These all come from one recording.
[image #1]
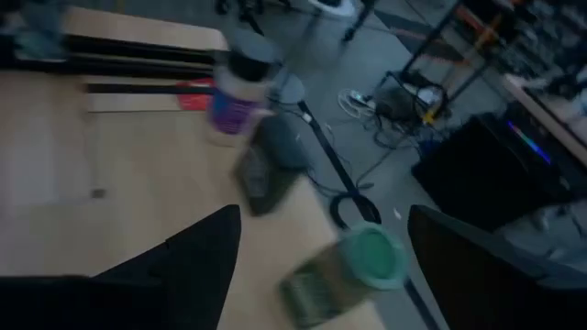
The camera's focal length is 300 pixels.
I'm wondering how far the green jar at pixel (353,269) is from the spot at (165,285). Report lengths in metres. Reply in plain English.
I get 0.135 m.

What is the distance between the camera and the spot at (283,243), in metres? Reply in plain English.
Roughly 0.289 m.

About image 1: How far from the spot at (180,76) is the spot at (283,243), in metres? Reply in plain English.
0.420 m

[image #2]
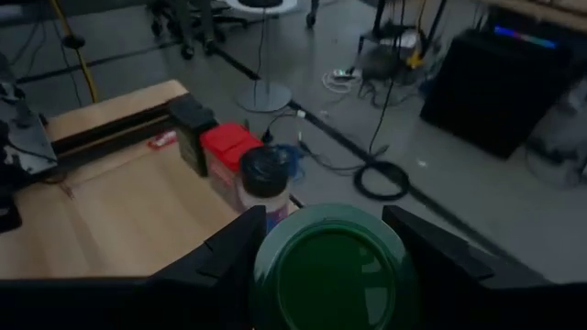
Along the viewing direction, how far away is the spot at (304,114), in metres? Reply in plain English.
Around 2.018 m.

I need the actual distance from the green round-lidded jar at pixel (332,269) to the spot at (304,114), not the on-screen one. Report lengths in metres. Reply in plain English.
Around 1.978 m, point to point.

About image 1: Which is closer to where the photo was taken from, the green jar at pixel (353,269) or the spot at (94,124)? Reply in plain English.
Closer: the green jar at pixel (353,269)

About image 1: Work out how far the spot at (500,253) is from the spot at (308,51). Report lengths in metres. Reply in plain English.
Roughly 2.635 m in a straight line.

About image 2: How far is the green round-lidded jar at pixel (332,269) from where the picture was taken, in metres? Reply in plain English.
Around 0.077 m.

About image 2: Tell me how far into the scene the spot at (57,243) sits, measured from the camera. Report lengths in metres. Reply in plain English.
Roughly 0.467 m from the viewpoint.

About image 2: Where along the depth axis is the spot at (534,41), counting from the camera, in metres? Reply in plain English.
1.750 m, roughly.

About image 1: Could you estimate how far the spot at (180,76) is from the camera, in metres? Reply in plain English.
That's 0.561 m.

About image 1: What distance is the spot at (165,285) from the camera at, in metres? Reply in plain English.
Its depth is about 0.059 m.

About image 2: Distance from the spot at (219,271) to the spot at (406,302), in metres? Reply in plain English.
It comes to 0.048 m.

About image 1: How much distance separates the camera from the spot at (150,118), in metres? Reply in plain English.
Its depth is about 0.302 m.

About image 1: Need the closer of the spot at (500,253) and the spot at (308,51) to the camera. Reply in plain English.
The spot at (500,253), by the look of it.

